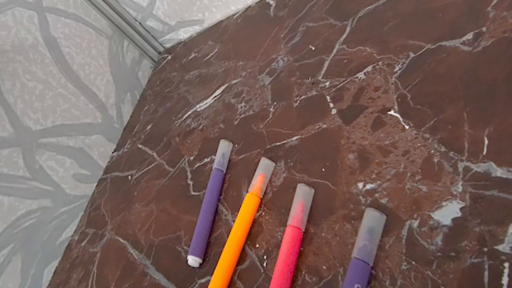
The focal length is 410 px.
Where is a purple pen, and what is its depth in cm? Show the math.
Location: (213, 191)
Edge pixels: (192, 266), (227, 140)
Size in the image = √((227 - 192)² + (266 - 140)²) = 131 px
Physical size ≈ 13.5 cm
Depth = focal length × physical size / size in the image = 410 × 13.5 / 131 = 42.3 cm
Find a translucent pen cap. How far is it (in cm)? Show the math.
Location: (374, 219)
Edge pixels: (362, 259), (377, 209)
Size in the image = √((377 - 362)² + (259 - 209)²) = 52 px
Physical size ≈ 3.5 cm
Depth = focal length × physical size / size in the image = 410 × 3.5 / 52 = 27.6 cm
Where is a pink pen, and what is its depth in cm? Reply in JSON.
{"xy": [301, 204], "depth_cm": 34.5}
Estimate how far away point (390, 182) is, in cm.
31.5
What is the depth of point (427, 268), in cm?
26.1
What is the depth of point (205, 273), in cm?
38.9
